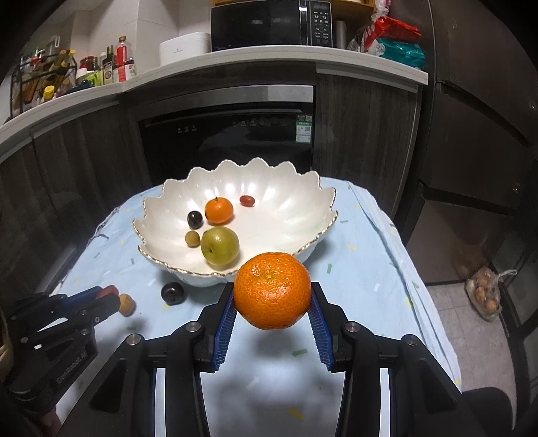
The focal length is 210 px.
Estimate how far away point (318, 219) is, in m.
0.274
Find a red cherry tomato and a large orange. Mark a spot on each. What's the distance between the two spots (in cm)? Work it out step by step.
Red cherry tomato: pixel (247, 201), depth ≈ 35.6 cm
Large orange: pixel (271, 285), depth ≈ 9.6 cm
Gap across the image ≈ 9.0 cm
Depth gap = 35.6 − 9.6 = 26.0 cm
Total distance = √(gap across the image² + depth gap²) = √(9.0² + 26.0²) = 27.5 cm
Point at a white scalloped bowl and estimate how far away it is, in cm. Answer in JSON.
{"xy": [292, 214], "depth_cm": 33.0}
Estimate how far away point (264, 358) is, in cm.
16.8
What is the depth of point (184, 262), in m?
0.255
